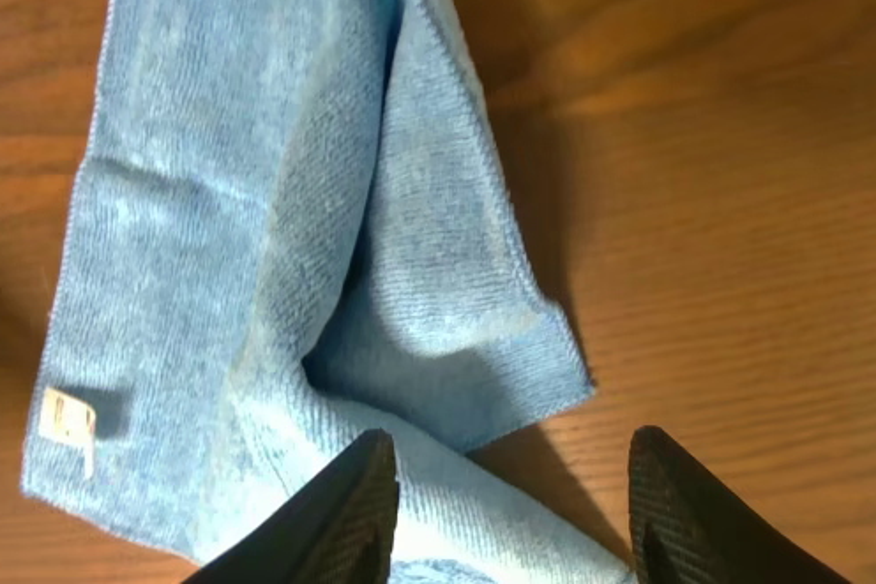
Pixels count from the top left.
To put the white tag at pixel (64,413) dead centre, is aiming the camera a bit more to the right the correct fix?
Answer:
no
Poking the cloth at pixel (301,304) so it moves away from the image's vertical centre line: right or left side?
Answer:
right
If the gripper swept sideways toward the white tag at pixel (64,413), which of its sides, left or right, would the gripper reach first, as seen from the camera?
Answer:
right
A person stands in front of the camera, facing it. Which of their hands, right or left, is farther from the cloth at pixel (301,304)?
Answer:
left
